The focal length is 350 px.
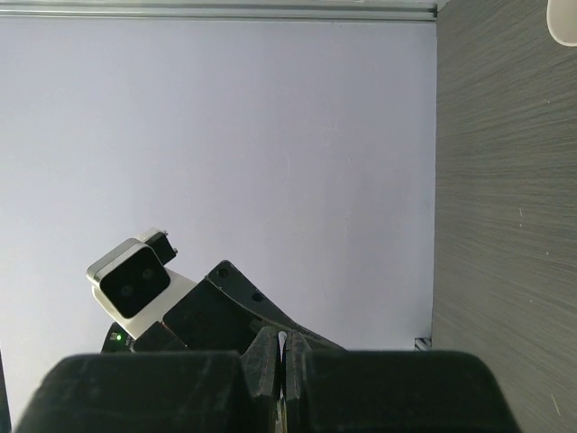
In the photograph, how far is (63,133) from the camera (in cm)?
66.5

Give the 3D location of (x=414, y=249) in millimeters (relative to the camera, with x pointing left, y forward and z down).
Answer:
(-263, 745, 70)

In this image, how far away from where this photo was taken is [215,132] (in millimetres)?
690

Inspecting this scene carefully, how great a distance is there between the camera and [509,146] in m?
0.509

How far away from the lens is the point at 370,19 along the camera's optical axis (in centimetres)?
66.8

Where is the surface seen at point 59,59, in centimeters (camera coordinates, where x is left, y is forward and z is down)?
(42.6, 64.8, -28.9)

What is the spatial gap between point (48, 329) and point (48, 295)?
2.77 inches

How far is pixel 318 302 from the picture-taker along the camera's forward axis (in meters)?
0.751

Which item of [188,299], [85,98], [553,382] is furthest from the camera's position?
[85,98]

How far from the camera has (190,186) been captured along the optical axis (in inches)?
27.46

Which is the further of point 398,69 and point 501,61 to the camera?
point 398,69

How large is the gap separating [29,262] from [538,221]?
877 millimetres

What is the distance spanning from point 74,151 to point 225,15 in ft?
1.256

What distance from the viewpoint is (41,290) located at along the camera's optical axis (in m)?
0.694

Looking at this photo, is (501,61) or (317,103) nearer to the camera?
(501,61)

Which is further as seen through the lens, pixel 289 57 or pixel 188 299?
pixel 289 57

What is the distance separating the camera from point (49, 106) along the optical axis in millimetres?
658

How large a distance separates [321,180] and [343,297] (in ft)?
0.815

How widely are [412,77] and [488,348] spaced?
515mm

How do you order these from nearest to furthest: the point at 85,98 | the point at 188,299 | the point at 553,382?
the point at 188,299
the point at 553,382
the point at 85,98

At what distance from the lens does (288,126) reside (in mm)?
702

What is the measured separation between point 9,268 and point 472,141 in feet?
2.951

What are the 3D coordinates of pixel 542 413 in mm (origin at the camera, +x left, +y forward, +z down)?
(-336, 466, 263)
